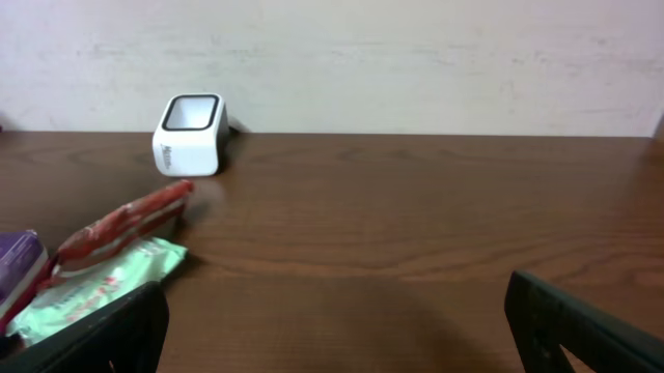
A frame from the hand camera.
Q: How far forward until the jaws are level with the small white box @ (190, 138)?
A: 14.4 inches
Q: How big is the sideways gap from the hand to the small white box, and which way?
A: left: 7.5 inches
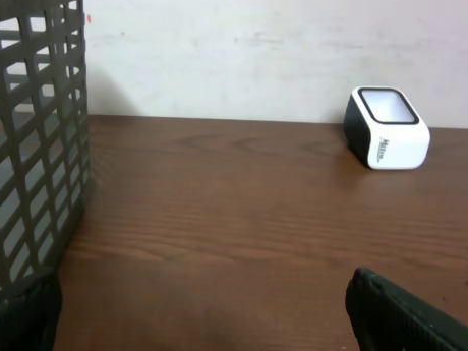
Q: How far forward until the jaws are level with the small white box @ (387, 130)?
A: 14.0 inches
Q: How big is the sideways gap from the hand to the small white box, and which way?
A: right: 9.9 inches
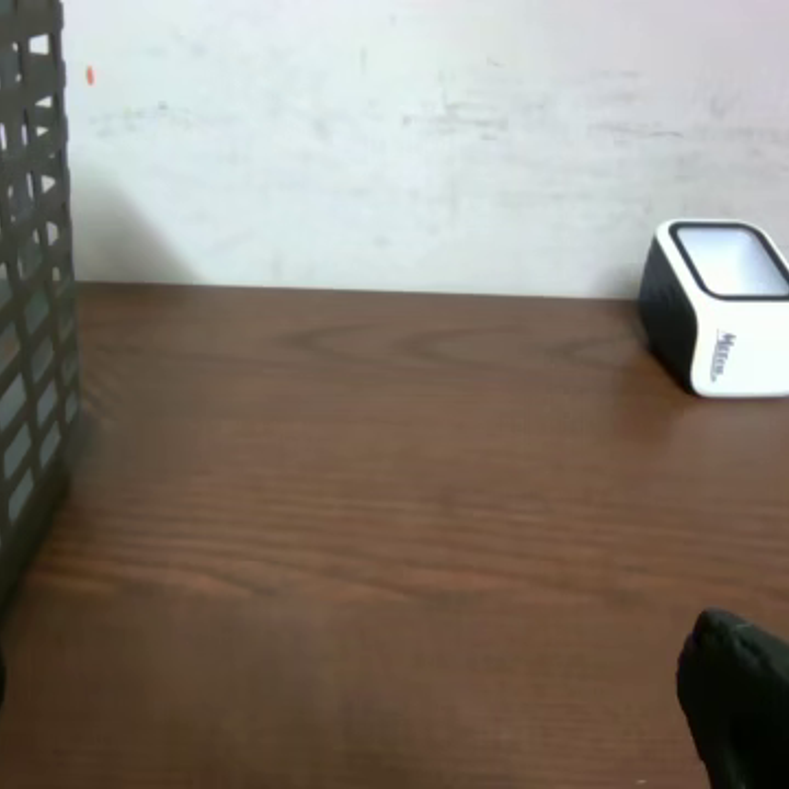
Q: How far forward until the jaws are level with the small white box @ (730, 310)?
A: 14.2 inches
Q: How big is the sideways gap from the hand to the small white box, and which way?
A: right: 9.9 inches
